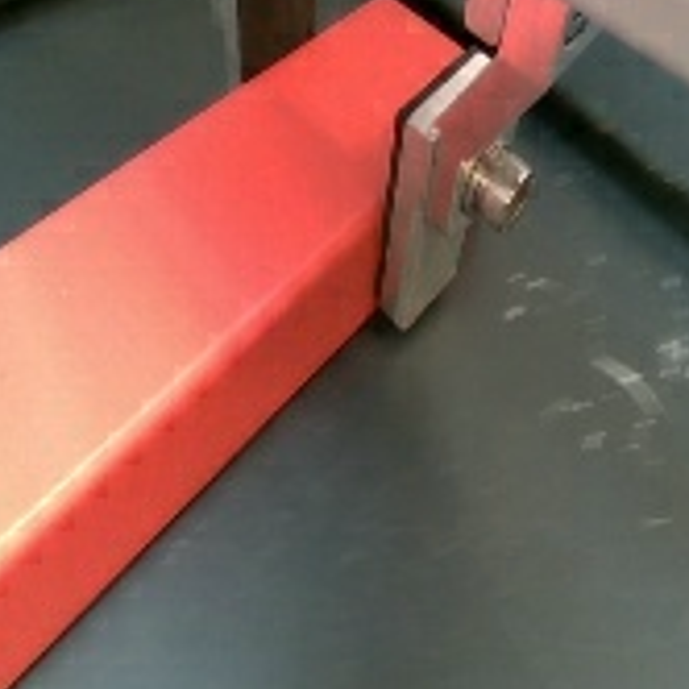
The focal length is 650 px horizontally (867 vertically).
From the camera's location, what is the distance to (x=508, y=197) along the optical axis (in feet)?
0.371

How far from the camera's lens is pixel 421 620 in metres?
0.111

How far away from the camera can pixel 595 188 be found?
17.4 cm

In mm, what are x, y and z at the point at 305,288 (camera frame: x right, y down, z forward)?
(-7, -7, 111)

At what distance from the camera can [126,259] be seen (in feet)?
0.346

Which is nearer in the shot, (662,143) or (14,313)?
(14,313)

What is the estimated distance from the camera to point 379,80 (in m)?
0.138

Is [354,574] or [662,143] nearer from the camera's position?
[354,574]

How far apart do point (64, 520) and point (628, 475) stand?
103mm

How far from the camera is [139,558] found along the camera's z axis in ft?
0.364

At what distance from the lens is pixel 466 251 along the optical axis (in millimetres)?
157

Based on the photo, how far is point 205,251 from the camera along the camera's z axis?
0.357 ft

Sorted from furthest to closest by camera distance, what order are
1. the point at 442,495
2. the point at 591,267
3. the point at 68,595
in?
the point at 591,267 > the point at 442,495 > the point at 68,595

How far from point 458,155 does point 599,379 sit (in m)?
0.056

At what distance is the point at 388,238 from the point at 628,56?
86 mm

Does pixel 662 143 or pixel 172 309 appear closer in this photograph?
pixel 172 309

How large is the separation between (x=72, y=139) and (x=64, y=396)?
3.63 inches

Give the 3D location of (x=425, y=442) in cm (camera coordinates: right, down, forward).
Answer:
(1.6, 1.4, 12.9)

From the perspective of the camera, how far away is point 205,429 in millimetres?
106

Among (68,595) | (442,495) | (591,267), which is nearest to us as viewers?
(68,595)

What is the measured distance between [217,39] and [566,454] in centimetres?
13.5

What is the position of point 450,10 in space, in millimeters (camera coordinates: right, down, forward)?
(32, -76, 197)
